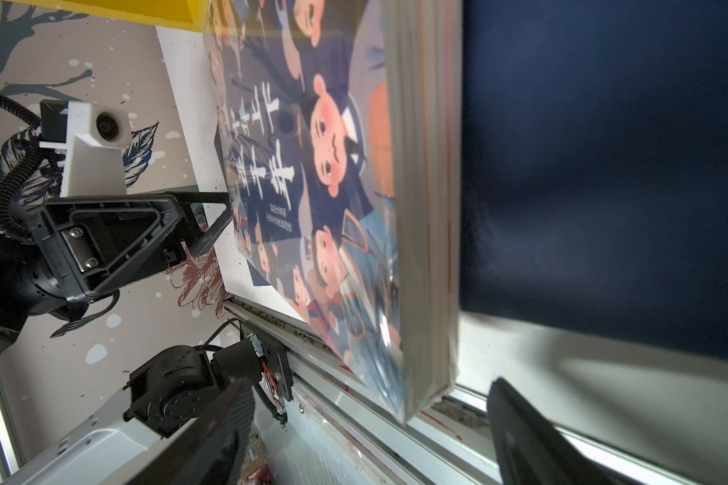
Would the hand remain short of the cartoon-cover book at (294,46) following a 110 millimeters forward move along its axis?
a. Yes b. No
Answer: b. No
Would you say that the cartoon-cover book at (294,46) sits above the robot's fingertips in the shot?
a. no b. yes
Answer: b. yes
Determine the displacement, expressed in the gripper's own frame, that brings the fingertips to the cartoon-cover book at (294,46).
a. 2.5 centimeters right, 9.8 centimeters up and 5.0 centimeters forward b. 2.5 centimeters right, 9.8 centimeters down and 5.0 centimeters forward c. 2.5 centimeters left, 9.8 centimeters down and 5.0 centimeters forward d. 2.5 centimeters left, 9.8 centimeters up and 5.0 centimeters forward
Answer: d. 2.5 centimeters left, 9.8 centimeters up and 5.0 centimeters forward
